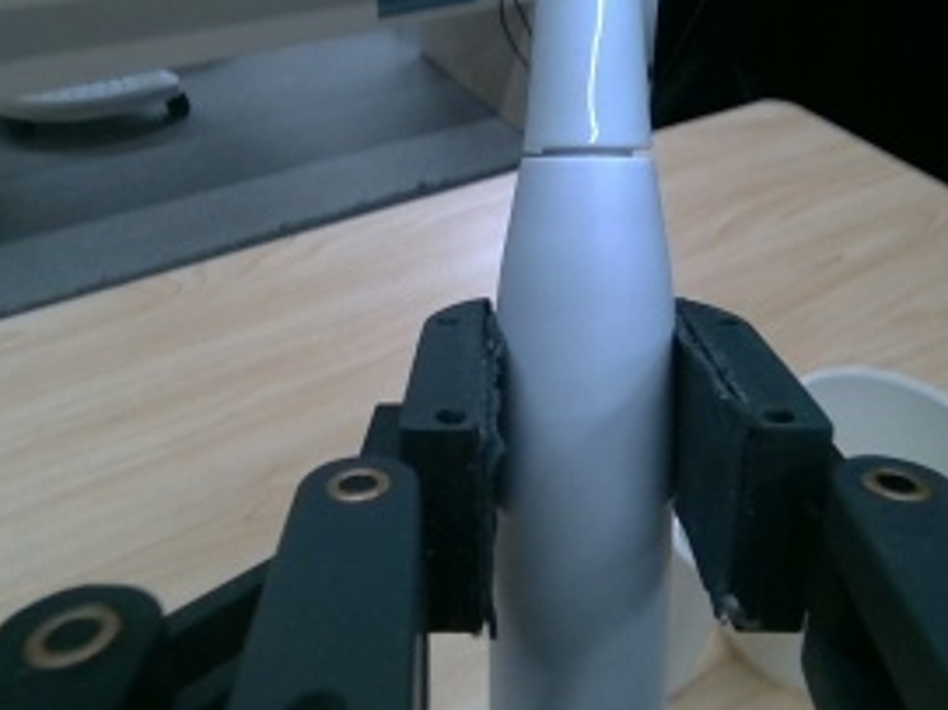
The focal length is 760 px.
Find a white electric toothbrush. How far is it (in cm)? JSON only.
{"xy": [585, 309], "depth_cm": 9.1}
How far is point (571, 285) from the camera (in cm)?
9.1
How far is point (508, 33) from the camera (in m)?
1.63
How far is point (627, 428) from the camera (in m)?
0.09
